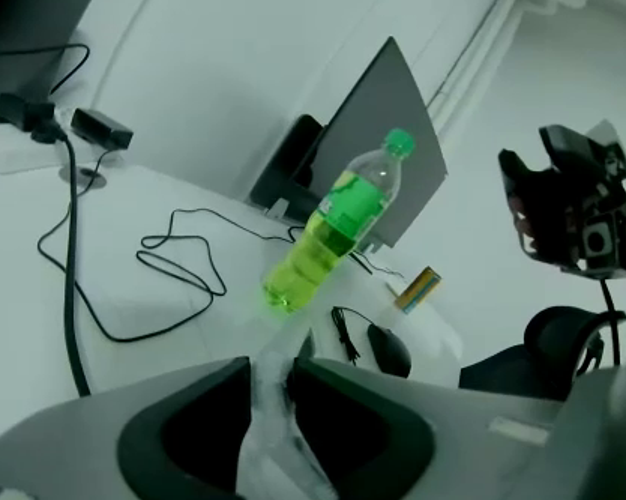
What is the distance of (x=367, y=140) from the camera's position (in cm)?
46.7

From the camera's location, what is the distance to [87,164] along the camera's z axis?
0.223 meters

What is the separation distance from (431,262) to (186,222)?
3.747 feet

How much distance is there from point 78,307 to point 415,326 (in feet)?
2.262

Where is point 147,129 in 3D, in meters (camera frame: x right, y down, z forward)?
(-0.328, -0.251, 0.357)

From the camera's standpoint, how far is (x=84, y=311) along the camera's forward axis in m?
0.105

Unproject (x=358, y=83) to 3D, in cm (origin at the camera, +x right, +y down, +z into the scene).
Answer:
(9.2, -30.9, 37.1)

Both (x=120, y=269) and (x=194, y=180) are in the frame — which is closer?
(x=120, y=269)

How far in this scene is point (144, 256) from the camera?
0.616ft

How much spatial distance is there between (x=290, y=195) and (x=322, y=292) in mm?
267

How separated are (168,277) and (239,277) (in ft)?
0.307

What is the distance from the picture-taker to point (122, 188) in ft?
0.810

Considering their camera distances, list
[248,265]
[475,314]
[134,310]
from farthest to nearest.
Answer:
1. [475,314]
2. [248,265]
3. [134,310]

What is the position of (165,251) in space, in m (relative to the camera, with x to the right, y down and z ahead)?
(-0.159, 0.001, 0.215)

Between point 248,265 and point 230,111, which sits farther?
point 230,111

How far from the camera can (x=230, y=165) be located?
0.529m

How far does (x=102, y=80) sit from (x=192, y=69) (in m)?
0.176

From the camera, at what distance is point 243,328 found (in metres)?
0.206

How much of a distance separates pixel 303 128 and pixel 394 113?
0.206m

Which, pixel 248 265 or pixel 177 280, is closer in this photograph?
pixel 177 280

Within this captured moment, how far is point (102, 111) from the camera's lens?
0.915 ft

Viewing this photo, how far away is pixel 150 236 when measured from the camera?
213 millimetres

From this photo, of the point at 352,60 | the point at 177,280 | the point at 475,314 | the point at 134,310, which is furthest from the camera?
the point at 475,314
